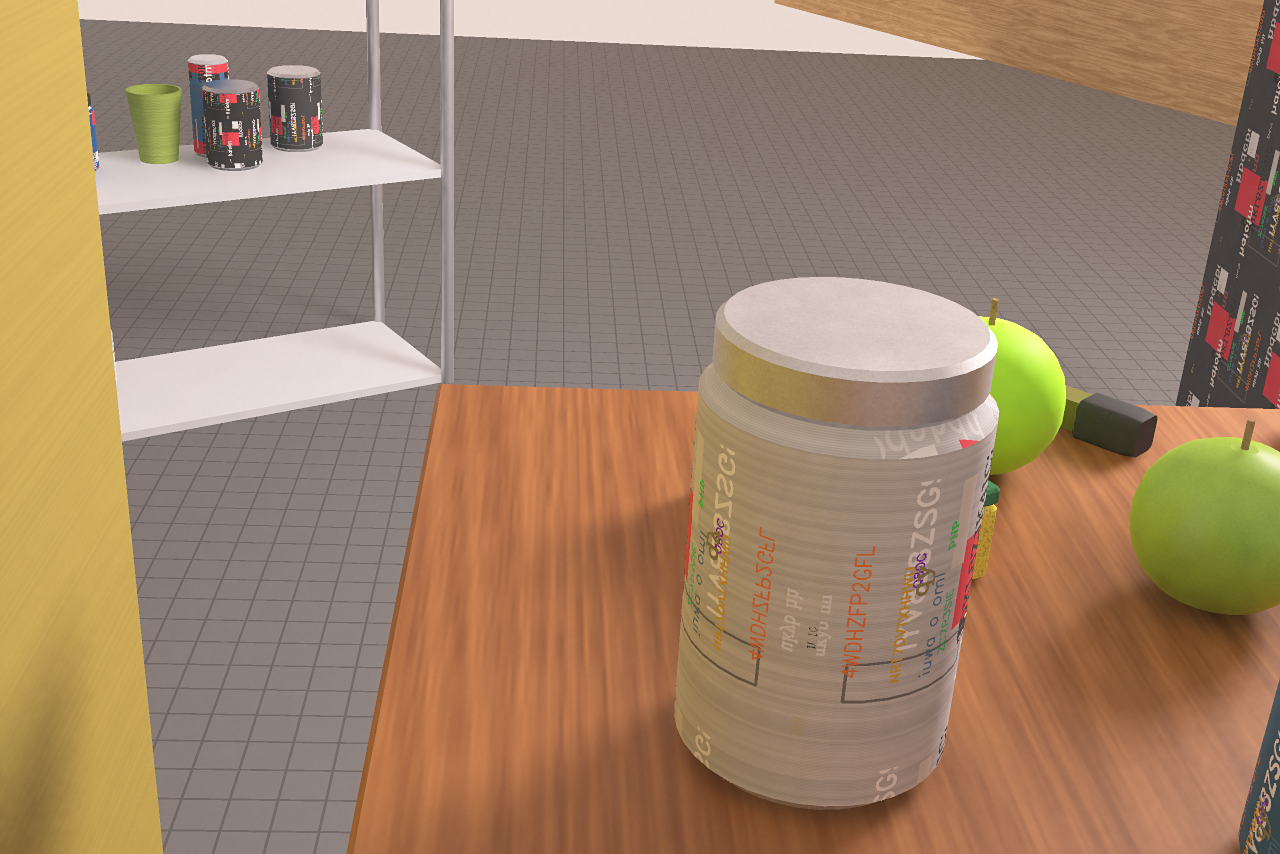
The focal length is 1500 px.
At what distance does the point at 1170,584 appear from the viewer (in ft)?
1.594

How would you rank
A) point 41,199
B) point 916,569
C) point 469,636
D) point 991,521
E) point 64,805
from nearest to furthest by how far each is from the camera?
point 916,569
point 469,636
point 991,521
point 41,199
point 64,805

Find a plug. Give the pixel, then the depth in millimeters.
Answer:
(1108,422), 606 millimeters

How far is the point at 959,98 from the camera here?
4.316 metres

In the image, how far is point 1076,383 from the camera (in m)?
2.362

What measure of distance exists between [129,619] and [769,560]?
0.412 meters

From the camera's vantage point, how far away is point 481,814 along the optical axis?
0.385 metres

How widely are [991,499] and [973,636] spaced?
47mm

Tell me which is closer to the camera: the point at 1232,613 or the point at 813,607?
the point at 813,607

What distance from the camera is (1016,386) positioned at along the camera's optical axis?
21.65 inches

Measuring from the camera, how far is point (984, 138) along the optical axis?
3872 mm

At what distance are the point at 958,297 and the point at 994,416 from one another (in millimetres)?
2404

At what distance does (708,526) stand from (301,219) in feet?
8.788

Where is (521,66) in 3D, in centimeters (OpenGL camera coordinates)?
(-34.8, 106.0, -440.4)

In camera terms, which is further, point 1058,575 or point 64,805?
point 64,805

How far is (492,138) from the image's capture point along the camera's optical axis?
11.811 ft

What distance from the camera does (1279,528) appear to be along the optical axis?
0.465 metres

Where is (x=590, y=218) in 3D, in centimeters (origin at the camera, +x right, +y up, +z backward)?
(-10.0, 42.3, -303.9)
